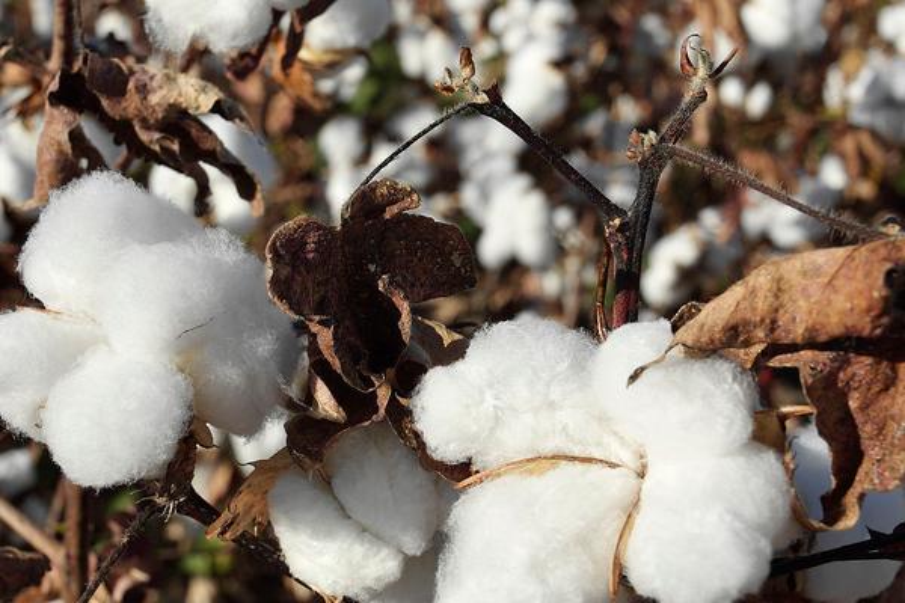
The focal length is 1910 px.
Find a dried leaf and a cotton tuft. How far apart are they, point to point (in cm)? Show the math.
Dried leaf: at (810, 305), depth ≈ 33.2 cm
Cotton tuft: at (116, 418), depth ≈ 35.9 cm
Offset across the image ≈ 12.7 cm
Depth offset = 35.9 − 33.2 = 2.7 cm
Total distance = √(offset across the image² + depth offset²) = √(12.7² + 2.7²) = 13.0 cm
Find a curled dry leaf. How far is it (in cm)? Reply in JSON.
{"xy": [157, 116], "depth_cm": 46.8}
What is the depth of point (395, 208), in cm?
37.4
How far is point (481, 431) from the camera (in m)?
0.362
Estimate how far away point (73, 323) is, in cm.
37.6
